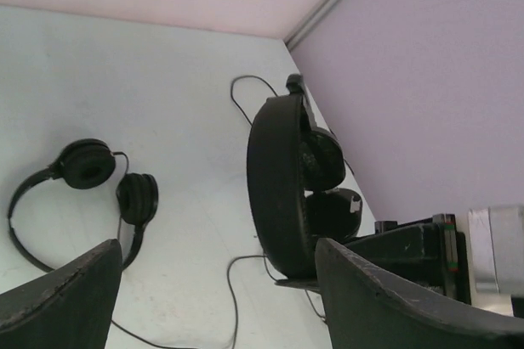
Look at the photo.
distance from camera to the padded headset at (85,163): 44.9 centimeters
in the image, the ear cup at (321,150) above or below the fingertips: above
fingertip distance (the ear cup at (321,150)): 23.6 centimeters
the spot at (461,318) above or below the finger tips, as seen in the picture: below
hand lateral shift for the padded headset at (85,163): 16.8 centimeters to the left
